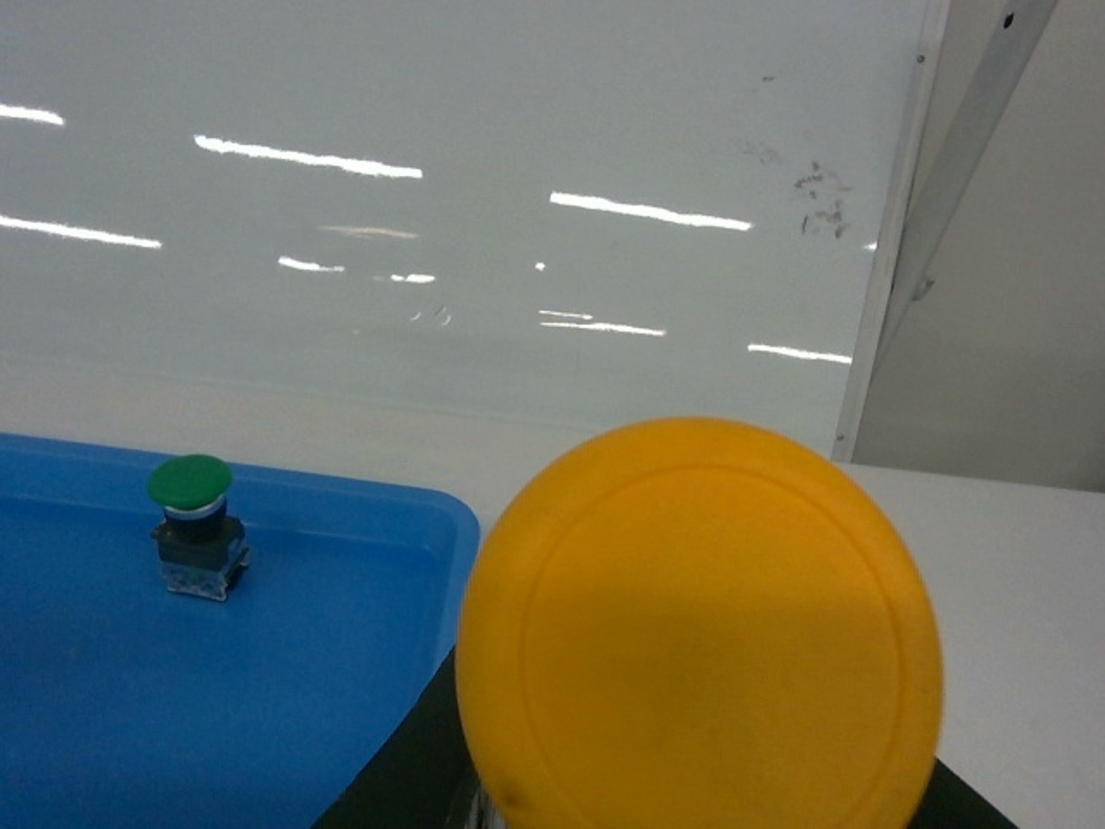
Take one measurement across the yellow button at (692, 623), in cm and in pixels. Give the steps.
Physical size ≈ 4.5 cm
Endpoints: (461, 623), (936, 623)
Size in the image = 936 − 461 = 475 px
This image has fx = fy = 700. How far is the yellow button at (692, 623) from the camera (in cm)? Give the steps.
Distance = focal length × physical size / size in the image = 700 × 4.5 / 475 = 6.6 cm
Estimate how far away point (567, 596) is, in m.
0.066
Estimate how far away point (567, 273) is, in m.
0.567
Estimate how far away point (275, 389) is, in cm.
55.9
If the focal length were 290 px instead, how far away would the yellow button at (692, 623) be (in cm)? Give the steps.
Distance = focal length × physical size / size in the image = 290 × 4.5 / 475 = 2.7 cm
